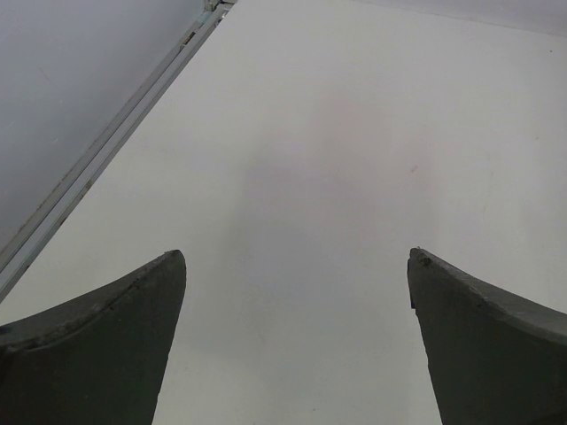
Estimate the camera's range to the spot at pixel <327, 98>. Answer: 359 millimetres
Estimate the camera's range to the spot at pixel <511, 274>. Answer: 252 millimetres
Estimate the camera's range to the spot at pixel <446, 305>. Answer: 111 millimetres
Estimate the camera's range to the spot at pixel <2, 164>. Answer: 299 millimetres
